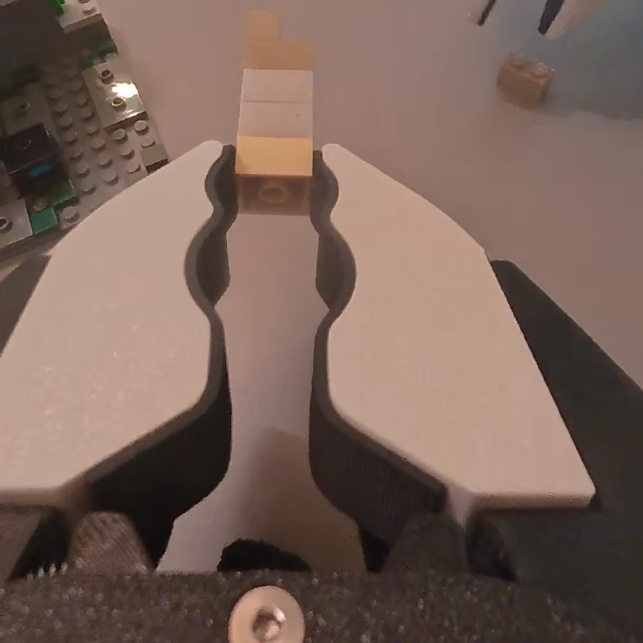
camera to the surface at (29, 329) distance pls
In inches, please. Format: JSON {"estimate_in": 3.1}
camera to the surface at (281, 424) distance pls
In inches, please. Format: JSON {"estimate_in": 6.8}
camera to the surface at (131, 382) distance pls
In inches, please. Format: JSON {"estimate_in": 3.0}
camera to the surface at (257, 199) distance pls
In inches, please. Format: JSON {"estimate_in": 5.1}
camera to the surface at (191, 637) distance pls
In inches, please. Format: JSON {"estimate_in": 2.1}
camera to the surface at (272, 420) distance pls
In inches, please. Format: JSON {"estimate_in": 6.8}
